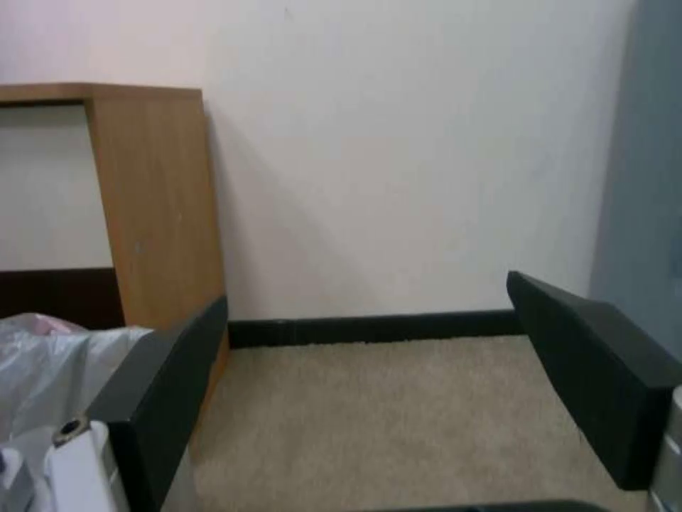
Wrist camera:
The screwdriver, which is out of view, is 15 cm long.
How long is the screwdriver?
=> 15 cm
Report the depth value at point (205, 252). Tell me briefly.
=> 673 millimeters.
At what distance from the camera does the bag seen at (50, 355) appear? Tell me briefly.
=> Approximately 287 millimeters.
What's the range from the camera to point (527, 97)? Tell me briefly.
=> Estimated at 677 millimeters.
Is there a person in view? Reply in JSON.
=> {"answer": "no"}
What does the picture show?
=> Two dark gripper fingers frame a carpeted floor and a pale wall, with a wooden piece of furniture and some crinkled plastic on the left.
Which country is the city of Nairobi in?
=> Nairobi is in Kenya.
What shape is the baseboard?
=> A long, thin strip
